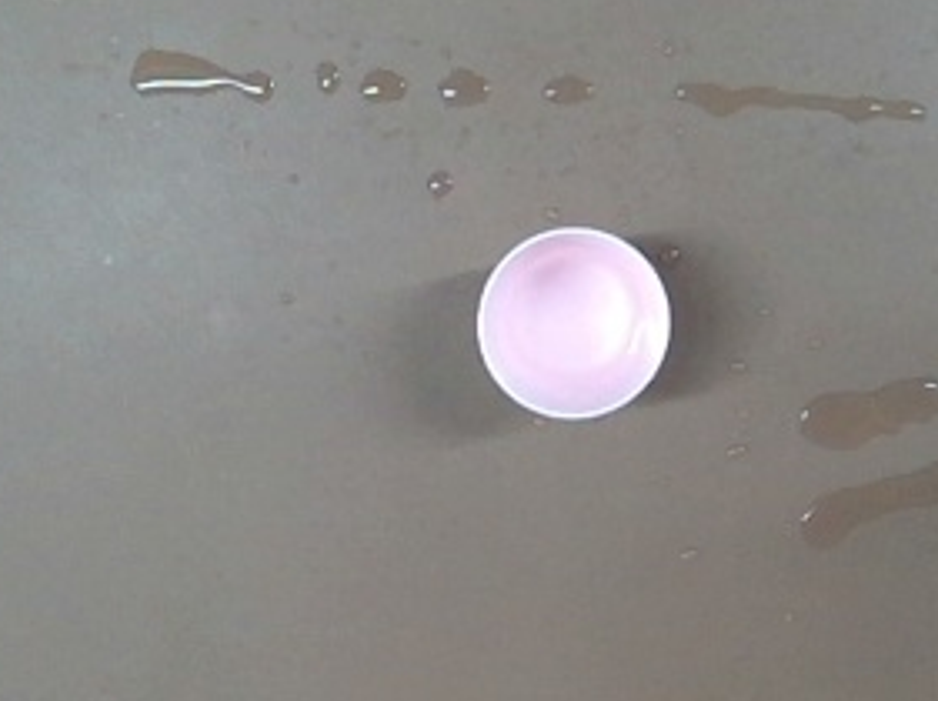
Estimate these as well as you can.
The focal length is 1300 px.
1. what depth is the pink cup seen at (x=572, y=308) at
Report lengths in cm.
~56.4 centimetres
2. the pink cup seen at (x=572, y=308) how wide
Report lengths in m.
~0.081 metres
